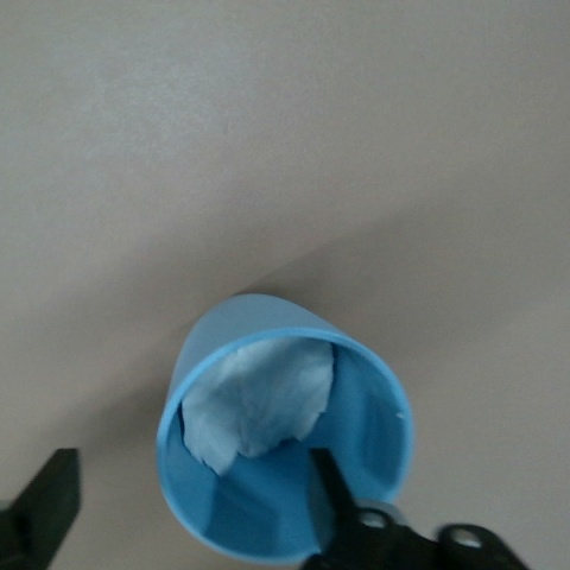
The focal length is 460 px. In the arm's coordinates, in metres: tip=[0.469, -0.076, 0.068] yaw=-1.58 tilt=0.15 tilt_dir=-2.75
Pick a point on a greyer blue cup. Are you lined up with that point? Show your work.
Greyer blue cup: at (248, 513)
Where the gripper would land: (193, 464)
Error right in the picture ≈ 0.019 m
Error up in the picture ≈ -0.021 m
Picture right, in the arm's axes = (cos(yaw), sin(yaw)) = (cos(-1.58), sin(-1.58)) = (-0.009, -1.000)
Picture up, in the arm's axes = (-sin(yaw), cos(yaw)) = (1.000, -0.009)
Move = error right × picture right + error up × picture up = 0.019 × (-0.009, -1.000) + (-0.021) × (1.000, -0.009) = (-0.021, -0.019) m
New position = tip + move = (0.469, -0.076) + (-0.021, -0.019) = (0.448, -0.095) m
Distance to move = √((-0.021)² + (-0.019)²) = 0.028 m
Lined up (within 0.02 m)? 0.028 ≥ 0.02, so no
